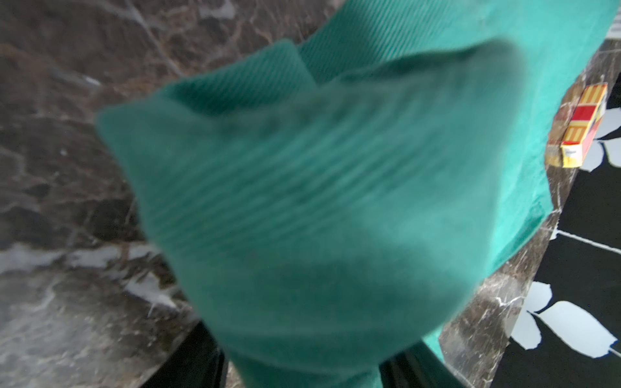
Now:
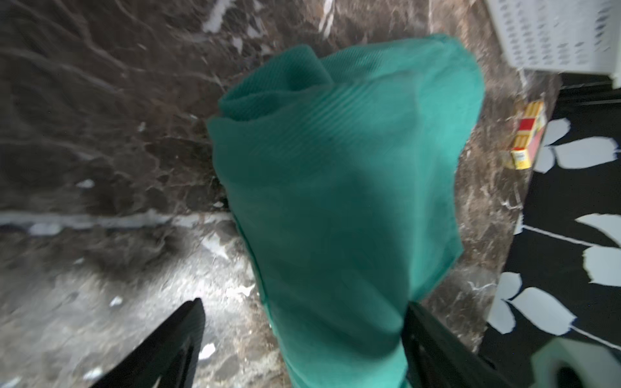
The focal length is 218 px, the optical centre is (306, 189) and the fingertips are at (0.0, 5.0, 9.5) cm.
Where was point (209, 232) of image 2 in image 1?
[139, 271]
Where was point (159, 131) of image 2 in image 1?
[19, 106]
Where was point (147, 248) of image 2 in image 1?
[20, 306]
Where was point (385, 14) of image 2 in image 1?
out of view
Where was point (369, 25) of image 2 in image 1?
out of view
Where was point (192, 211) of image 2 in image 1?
[105, 241]
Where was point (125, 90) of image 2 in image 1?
out of view
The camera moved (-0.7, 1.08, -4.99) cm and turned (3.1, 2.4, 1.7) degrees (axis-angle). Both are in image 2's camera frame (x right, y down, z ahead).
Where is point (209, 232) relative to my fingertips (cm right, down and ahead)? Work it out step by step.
Match in image 1: (139, 271)
Lens distortion: small
With the camera's turn undone = (139, 271) rotated by (-3.1, -2.4, -1.7) degrees = (123, 293)
Disparity in x = 123 - 209 = -86 px
Pixels from centre = 123 - 306 = -183 px
Depth = (focal length * move right - pixels from centre * move ahead) / disparity = (218 * (-0.7) - (-183) * (-4.99)) / (-86) = (-152.6 - 913.17) / (-86) = -1065.77 / (-86) = 12.4 cm
Right of the camera ≈ -5.6 cm
Down from the camera ≈ 2.3 cm
From the fingertips = (right, down, depth) - fingertips = (-5.6, 2.3, 12.4) - (0.0, 5.0, 9.5) = (-5.6, -2.7, 2.9) cm
If I closed now, would that point be between the fingertips? no
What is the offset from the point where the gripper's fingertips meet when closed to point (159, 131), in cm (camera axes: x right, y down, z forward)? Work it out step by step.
Match in image 1: (19, 106)
Lens distortion: small
With the camera's turn undone = (19, 106) rotated by (-3.1, -2.4, -1.7) degrees = (-4, 124)
Disparity in x = -4 - 159 = -163 px
Pixels from centre = -4 - 306 = -310 px
Depth = (focal length * move right - pixels from centre * move ahead) / disparity = (218 * (-0.7) - (-310) * (-4.99)) / (-163) = (-152.6 - 1546.9) / (-163) = -1699.5 / (-163) = 10.4 cm
Right of the camera ≈ -7.0 cm
Down from the camera ≈ -2.6 cm
From the fingertips = (right, down, depth) - fingertips = (-7.0, -2.6, 10.4) - (0.0, 5.0, 9.5) = (-7.0, -7.6, 0.9) cm
If I closed now, would that point be between the fingertips? no
